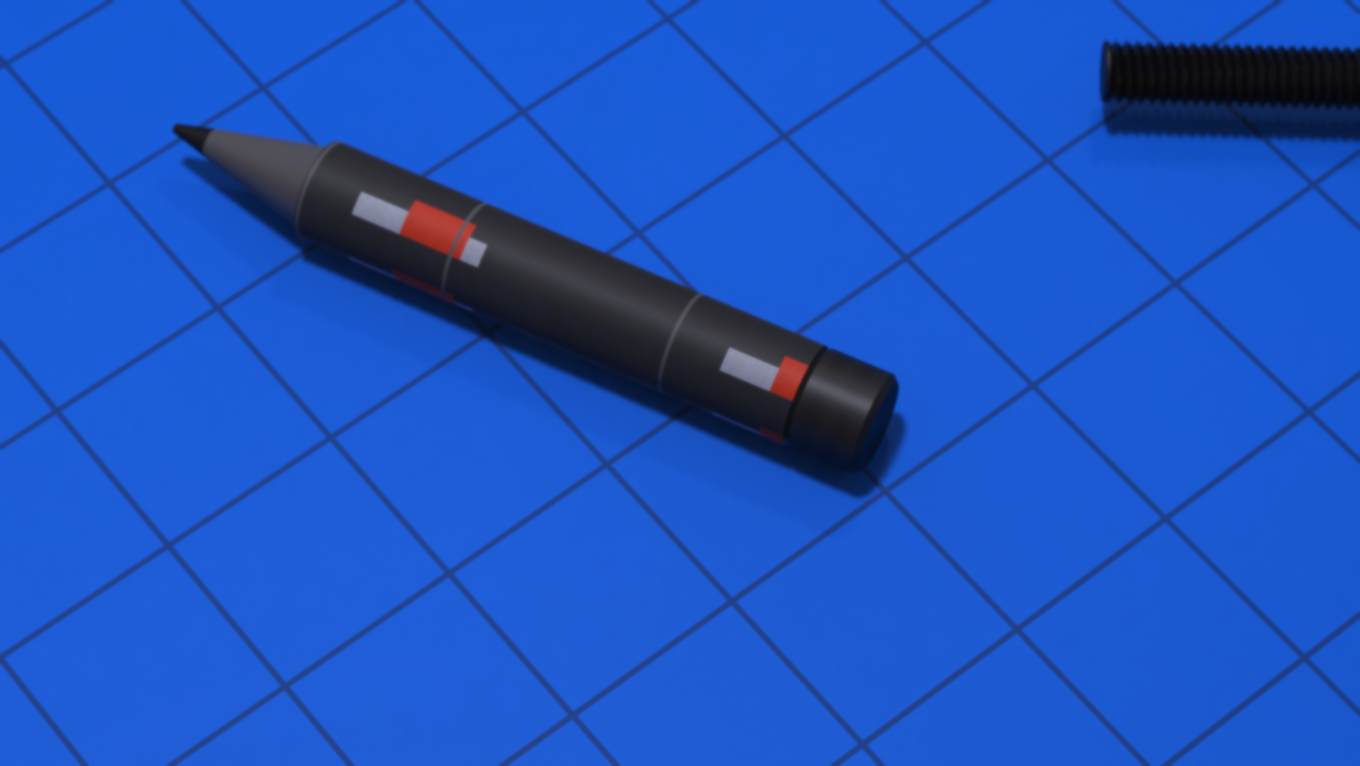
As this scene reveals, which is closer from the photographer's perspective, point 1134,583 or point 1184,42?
point 1134,583

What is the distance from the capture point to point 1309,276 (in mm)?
540

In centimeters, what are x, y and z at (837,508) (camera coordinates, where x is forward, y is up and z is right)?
(51.8, -1.8, 2.3)

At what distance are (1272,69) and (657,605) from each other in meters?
0.127

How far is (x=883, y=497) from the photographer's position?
0.519 m

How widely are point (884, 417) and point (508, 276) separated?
59 millimetres

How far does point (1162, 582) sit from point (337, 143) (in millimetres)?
139

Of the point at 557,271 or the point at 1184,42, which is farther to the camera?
the point at 1184,42

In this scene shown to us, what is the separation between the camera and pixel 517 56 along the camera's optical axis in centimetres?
56.0

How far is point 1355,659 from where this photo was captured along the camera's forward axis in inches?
19.93

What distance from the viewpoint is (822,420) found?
51.1cm

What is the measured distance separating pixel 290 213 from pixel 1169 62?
0.135 m

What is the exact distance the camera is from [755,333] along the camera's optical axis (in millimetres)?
515

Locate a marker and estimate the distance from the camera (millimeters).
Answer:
[566, 294], 520 millimeters

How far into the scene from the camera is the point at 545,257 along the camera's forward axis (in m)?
0.522

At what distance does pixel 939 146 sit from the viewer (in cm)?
55.2

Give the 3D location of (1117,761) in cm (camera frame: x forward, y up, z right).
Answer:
(49.8, -5.3, 6.1)
